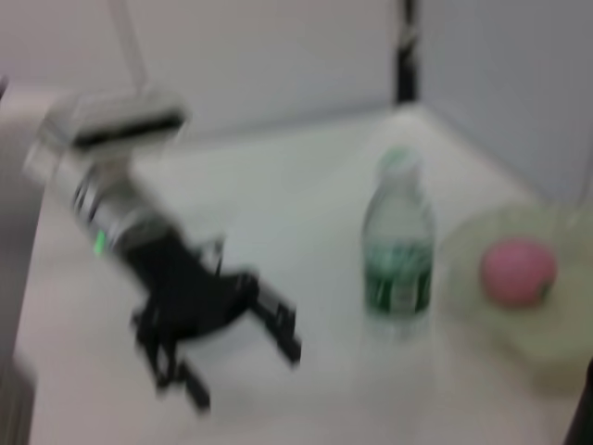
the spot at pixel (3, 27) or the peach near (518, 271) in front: the peach near (518, 271)
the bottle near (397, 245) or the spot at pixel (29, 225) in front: the bottle near (397, 245)
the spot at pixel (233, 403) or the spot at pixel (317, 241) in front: the spot at pixel (233, 403)
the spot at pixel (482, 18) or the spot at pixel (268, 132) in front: the spot at pixel (482, 18)
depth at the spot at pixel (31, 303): 56.7cm
